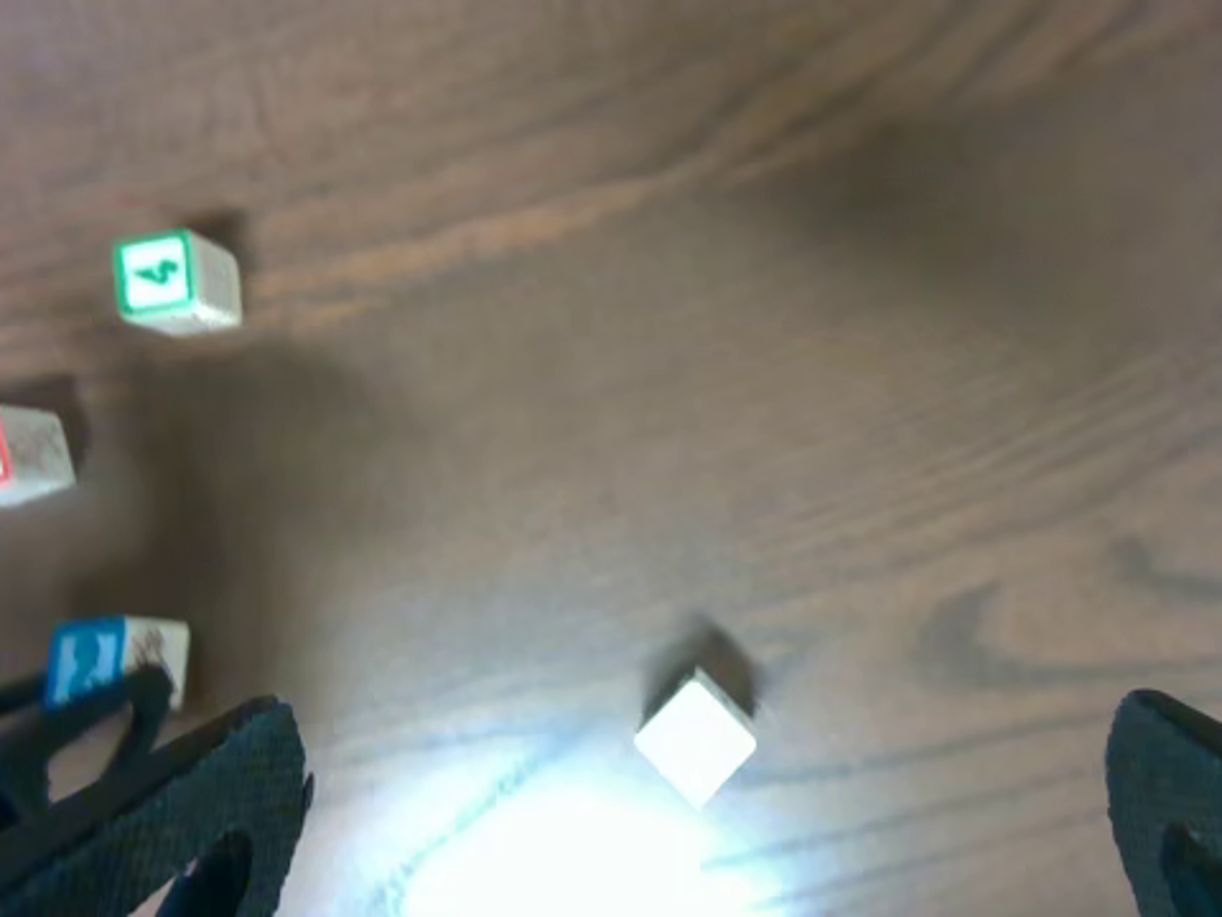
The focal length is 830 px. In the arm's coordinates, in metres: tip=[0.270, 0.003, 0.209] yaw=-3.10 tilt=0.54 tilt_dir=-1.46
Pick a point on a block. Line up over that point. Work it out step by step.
Block: pixel (176, 276)
Where the gripper would land: (719, 613)
Offset right in the image: about -0.199 m
Offset up in the image: about 0.122 m
Image right, in the arm's axes = (cos(yaw), sin(yaw)) = (cos(-3.10), sin(-3.10)) = (-0.999, -0.042)
Image up, in the arm's axes = (-sin(yaw), cos(yaw)) = (0.042, -0.999)
Move = offset right * image right + offset up * image up = -0.199 * (-0.999, -0.042) + 0.122 * (0.042, -0.999) = (0.204, -0.114) m
Target = tip + move = (0.270, 0.003) + (0.204, -0.114) = (0.474, -0.111) m
Length of the move = sqrt(0.204^2 + (-0.114)^2) = 0.234 m
Lined up before the move (within 0.02 m)? 0.234 >= 0.02, so no
